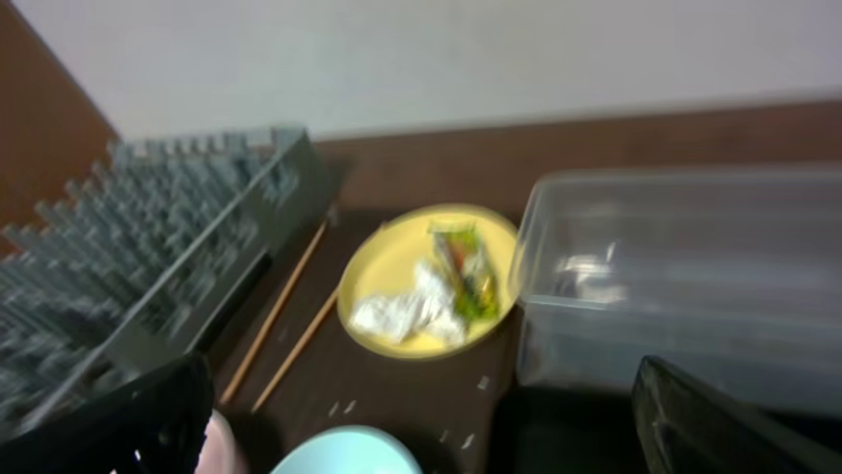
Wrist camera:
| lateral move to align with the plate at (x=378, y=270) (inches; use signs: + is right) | -1.7 |
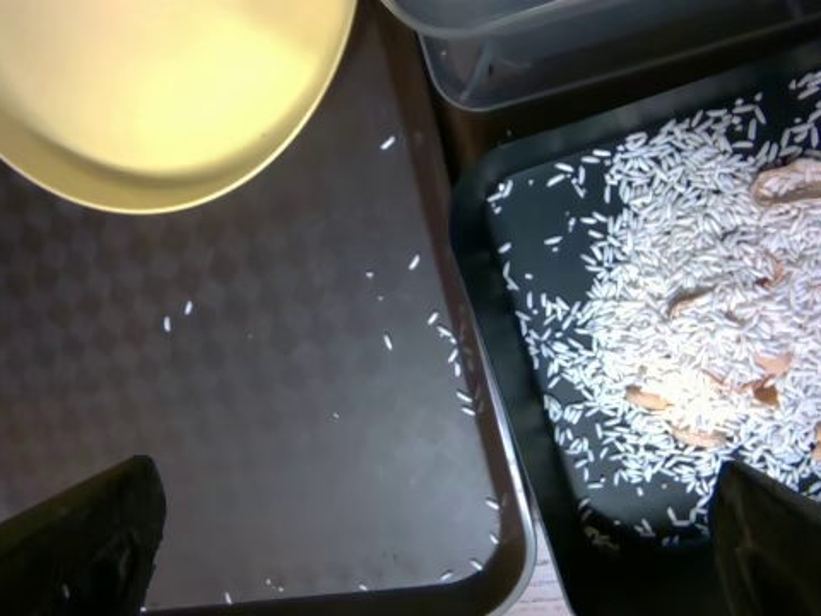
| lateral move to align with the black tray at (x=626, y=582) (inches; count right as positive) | +3.2 |
